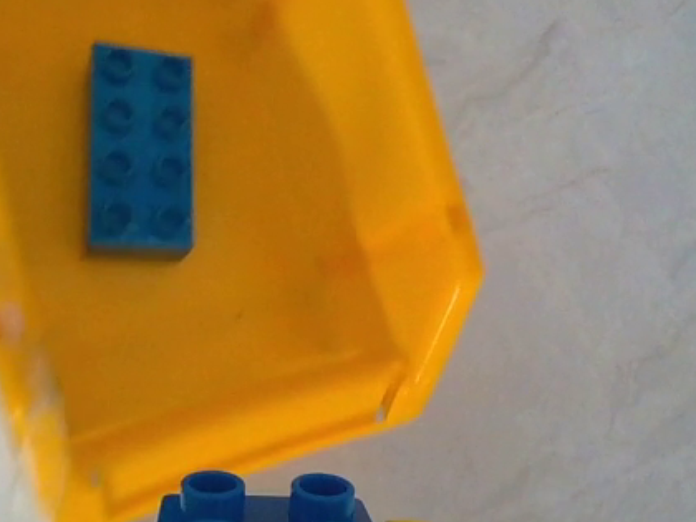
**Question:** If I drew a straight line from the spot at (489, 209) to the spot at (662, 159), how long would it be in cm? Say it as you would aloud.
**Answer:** eleven centimetres

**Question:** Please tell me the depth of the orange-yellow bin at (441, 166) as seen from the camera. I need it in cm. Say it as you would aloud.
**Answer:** eighteen centimetres

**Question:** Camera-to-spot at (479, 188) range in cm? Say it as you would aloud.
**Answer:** twenty-eight centimetres

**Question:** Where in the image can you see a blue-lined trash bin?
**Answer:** no blue-lined trash bin visible

